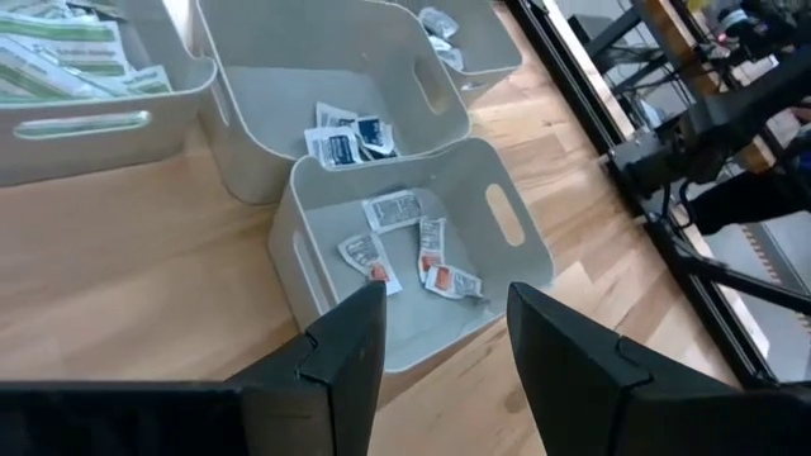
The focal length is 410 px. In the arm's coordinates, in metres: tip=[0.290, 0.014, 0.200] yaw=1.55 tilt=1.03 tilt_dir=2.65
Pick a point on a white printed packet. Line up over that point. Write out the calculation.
White printed packet: pixel (432, 227)
Spot straight below the gripper: (231, 393)
Error right in the image ≈ 0.140 m
Error up in the image ≈ 0.152 m
Image right, in the arm's axes = (cos(yaw), sin(yaw)) = (cos(1.55), sin(1.55)) = (0.021, 1.000)
Image up, in the arm's axes = (-sin(yaw), cos(yaw)) = (-1.000, 0.021)
Move = error right · image right + error up · image up = 0.140 · (0.021, 1.000) + 0.152 · (-1.000, 0.021) = (-0.149, 0.143) m
New position = tip + move = (0.290, 0.014) + (-0.149, 0.143) = (0.141, 0.157) m
Length of the move = √((-0.149)² + 0.143²) = 0.207 m
Lined up before moving (within 0.02 m)? 0.207 ≥ 0.02, so no
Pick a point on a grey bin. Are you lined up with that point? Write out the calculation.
Grey bin: pixel (342, 55)
Spot straight below the gripper: (231, 393)
Error right in the image ≈ 0.029 m
Error up in the image ≈ 0.294 m
Image right, in the arm's axes = (cos(yaw), sin(yaw)) = (cos(1.55), sin(1.55)) = (0.021, 1.000)
Image up, in the arm's axes = (-sin(yaw), cos(yaw)) = (-1.000, 0.021)
Move = error right · image right + error up · image up = 0.029 · (0.021, 1.000) + 0.294 · (-1.000, 0.021) = (-0.293, 0.035) m
New position = tip + move = (0.290, 0.014) + (-0.293, 0.035) = (-0.003, 0.049) m
Length of the move = √((-0.293)² + 0.035²) = 0.295 m
Lined up (within 0.02 m)? 0.295 ≥ 0.02, so no
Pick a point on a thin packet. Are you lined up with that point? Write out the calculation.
Thin packet: pixel (454, 284)
Spot straight below the gripper: (231, 393)
Error right in the image ≈ 0.167 m
Error up in the image ≈ 0.103 m
Image right, in the arm's axes = (cos(yaw), sin(yaw)) = (cos(1.55), sin(1.55)) = (0.021, 1.000)
Image up, in the arm's axes = (-sin(yaw), cos(yaw)) = (-1.000, 0.021)
Move = error right · image right + error up · image up = 0.167 · (0.021, 1.000) + 0.103 · (-1.000, 0.021) = (-0.099, 0.169) m
New position = tip + move = (0.290, 0.014) + (-0.099, 0.169) = (0.191, 0.183) m
Length of the move = √((-0.099)² + 0.169²) = 0.196 m
Lined up (within 0.02 m)? 0.196 ≥ 0.02, so no
